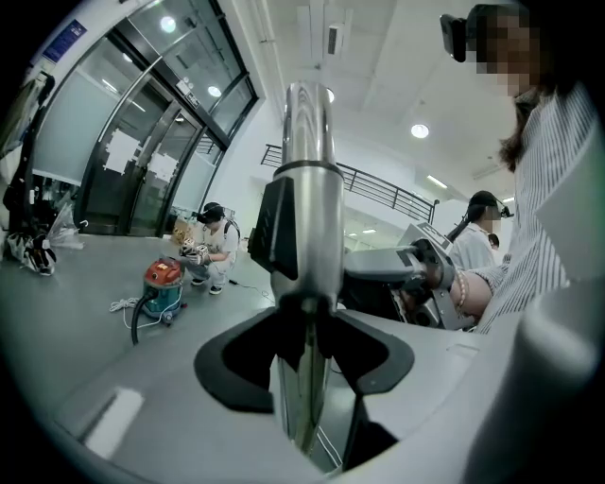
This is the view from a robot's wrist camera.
> Can you see whether the wand @ (x=307, y=188) or pixel (x=365, y=143) is farther from the camera?
a) the wand @ (x=307, y=188)
b) pixel (x=365, y=143)
b)
> depth from camera for pixel (x=177, y=228)
a) 5.17 m
b) 2.49 m
b)
> Distance of pixel (x=190, y=294) from the lens?
a) 1.27 m
b) 0.67 m
a)
> Which one is closer up, pixel (x=271, y=132) or pixel (x=423, y=253)?
a) pixel (x=271, y=132)
b) pixel (x=423, y=253)
b)
> Relative to the camera, is pixel (x=219, y=276) nearer than pixel (x=418, y=138)?
a) Yes
b) No
a)
> Measure pixel (x=423, y=253) to the wand @ (x=307, y=188), straight line.
a) 0.18 m
b) 0.02 m
c) 0.09 m
d) 0.05 m
a)
